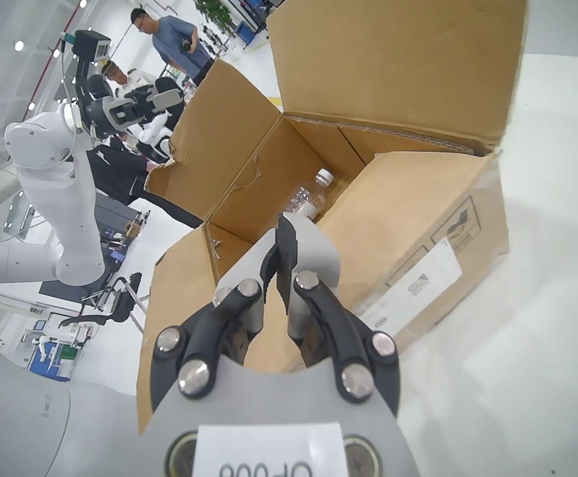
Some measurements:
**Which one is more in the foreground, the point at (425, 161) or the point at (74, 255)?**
The point at (425, 161)

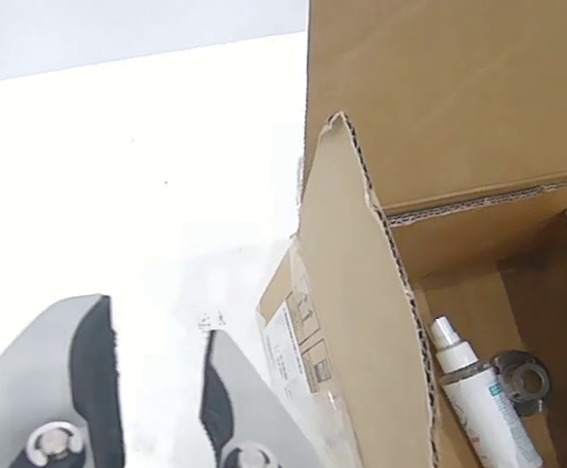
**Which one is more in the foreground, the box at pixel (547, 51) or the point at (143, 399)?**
The box at pixel (547, 51)

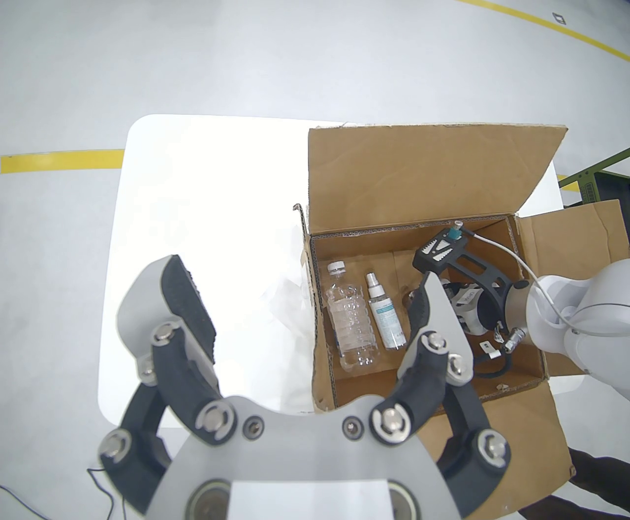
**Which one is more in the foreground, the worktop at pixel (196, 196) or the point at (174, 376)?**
The point at (174, 376)

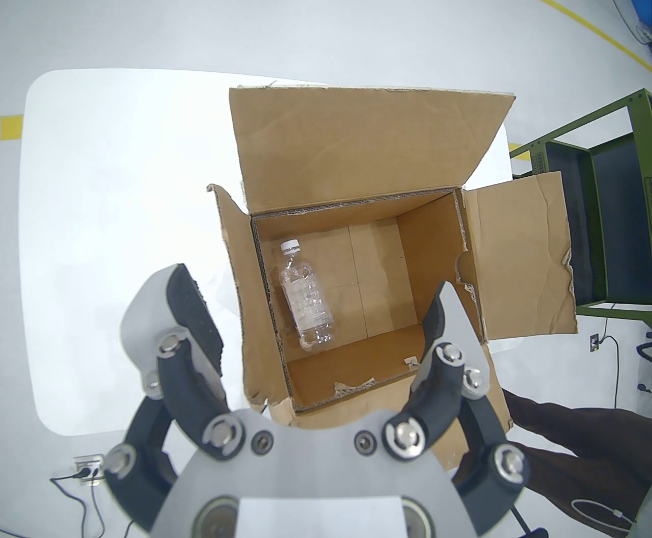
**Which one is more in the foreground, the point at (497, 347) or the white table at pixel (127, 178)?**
The white table at pixel (127, 178)

